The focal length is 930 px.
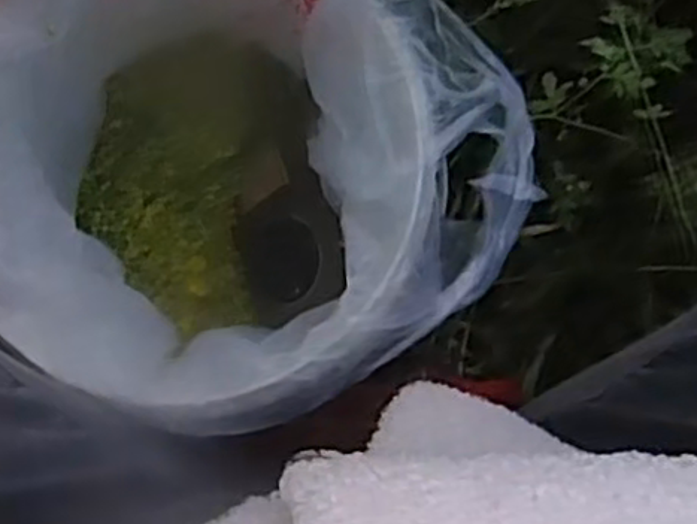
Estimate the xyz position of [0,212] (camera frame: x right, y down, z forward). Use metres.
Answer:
(-0.149, -0.021, 0.384)

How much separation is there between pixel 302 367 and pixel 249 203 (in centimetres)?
20.3

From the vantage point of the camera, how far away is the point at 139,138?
23.19 inches

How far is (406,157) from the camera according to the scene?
413 mm

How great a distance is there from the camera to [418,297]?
0.433m

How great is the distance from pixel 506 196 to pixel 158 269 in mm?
241

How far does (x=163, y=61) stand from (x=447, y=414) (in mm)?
304

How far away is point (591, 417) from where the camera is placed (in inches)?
16.76

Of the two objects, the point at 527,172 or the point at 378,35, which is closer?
the point at 378,35

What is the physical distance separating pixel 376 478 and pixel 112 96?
1.490ft

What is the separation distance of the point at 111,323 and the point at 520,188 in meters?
0.203

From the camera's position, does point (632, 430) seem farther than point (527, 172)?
No

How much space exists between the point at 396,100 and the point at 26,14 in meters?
0.163

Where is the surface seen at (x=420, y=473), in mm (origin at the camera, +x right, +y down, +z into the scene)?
(13, 41, 187)

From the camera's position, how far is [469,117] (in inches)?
17.05

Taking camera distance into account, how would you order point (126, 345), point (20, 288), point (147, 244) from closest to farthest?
point (20, 288)
point (126, 345)
point (147, 244)

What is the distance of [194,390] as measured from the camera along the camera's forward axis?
1.336ft

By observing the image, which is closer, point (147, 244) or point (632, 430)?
point (632, 430)

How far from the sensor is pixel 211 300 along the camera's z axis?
1.961 feet

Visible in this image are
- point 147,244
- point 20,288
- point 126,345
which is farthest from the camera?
point 147,244

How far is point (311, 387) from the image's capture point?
1.360 feet

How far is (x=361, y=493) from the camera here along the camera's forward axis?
7.11 inches

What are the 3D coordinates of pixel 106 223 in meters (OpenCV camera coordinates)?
(-0.156, -0.025, 0.585)
